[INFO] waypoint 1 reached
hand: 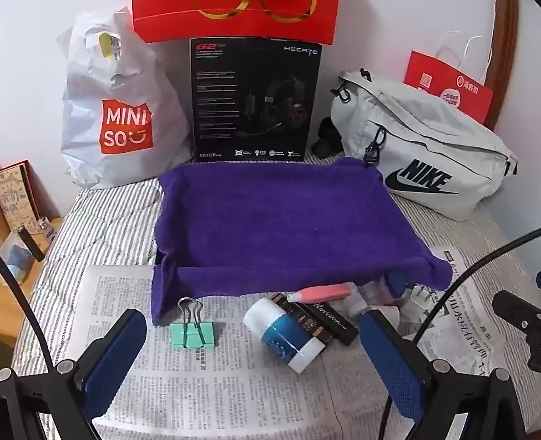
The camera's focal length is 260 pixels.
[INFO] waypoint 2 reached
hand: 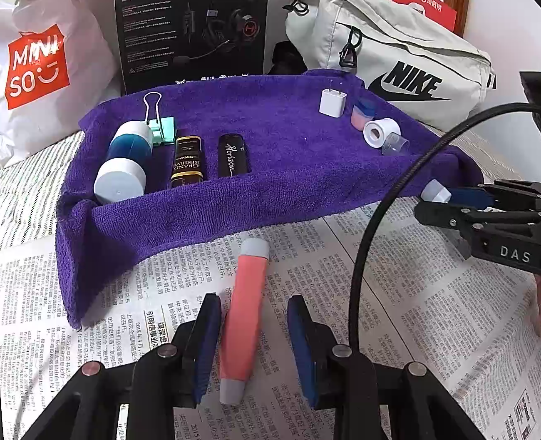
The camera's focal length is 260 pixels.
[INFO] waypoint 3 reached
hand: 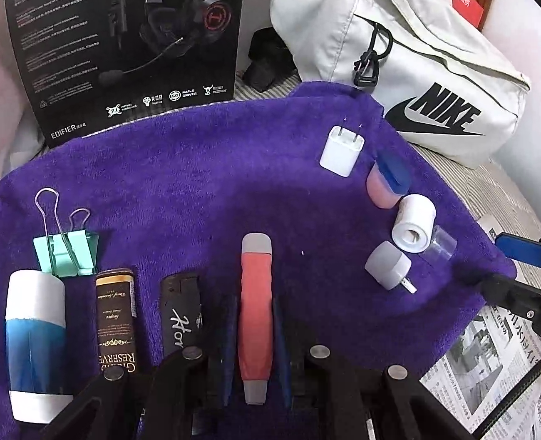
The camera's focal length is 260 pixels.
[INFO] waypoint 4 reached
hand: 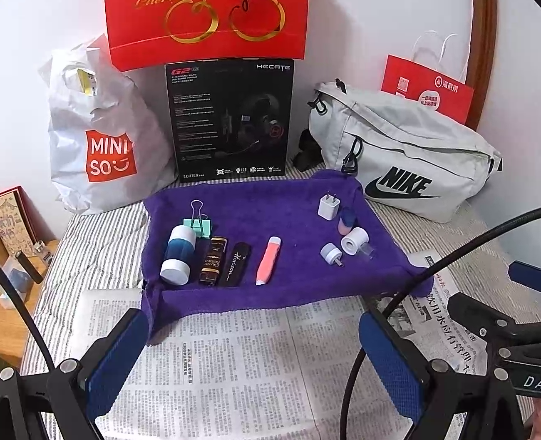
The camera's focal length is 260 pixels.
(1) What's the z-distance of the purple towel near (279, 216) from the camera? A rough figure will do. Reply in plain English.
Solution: From where the picture was taken, the purple towel near (279, 216) is about 41 cm away.
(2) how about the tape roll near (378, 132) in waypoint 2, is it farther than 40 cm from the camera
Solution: no
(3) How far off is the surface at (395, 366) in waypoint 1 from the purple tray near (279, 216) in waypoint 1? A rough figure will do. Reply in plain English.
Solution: Measured point to point, the purple tray near (279, 216) in waypoint 1 and the surface at (395, 366) in waypoint 1 are 30 cm apart.
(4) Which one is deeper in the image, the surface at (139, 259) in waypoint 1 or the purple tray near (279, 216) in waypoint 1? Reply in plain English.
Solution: Of the purple tray near (279, 216) in waypoint 1 and the surface at (139, 259) in waypoint 1, the more distant from the viewpoint is the purple tray near (279, 216) in waypoint 1.
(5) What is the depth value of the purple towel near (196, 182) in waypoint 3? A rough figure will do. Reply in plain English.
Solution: Looking through the camera, the purple towel near (196, 182) in waypoint 3 is about 17 cm away.
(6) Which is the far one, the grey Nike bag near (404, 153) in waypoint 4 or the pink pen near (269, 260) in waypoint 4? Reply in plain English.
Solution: Between the pink pen near (269, 260) in waypoint 4 and the grey Nike bag near (404, 153) in waypoint 4, the one that lies farther from the camera is the grey Nike bag.
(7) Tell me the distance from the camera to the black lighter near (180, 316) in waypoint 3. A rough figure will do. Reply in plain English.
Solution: The estimated depth of the black lighter near (180, 316) in waypoint 3 from the camera is 11 cm.
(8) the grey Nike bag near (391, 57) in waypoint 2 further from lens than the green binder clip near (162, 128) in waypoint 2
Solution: yes
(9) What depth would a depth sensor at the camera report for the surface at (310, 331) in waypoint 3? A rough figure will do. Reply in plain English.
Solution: The surface at (310, 331) in waypoint 3 has a depth from the camera of 9 cm.
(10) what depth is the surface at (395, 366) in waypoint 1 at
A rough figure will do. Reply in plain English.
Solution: From the lens, the surface at (395, 366) in waypoint 1 is about 7 cm away.
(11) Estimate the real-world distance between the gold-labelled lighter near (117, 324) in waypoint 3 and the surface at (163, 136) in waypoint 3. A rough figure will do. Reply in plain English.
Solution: The distance from the gold-labelled lighter near (117, 324) in waypoint 3 to the surface at (163, 136) in waypoint 3 is 13 cm.
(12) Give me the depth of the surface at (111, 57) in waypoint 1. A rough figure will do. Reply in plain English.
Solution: The distance between the lens and the surface at (111, 57) in waypoint 1 is 22 cm.
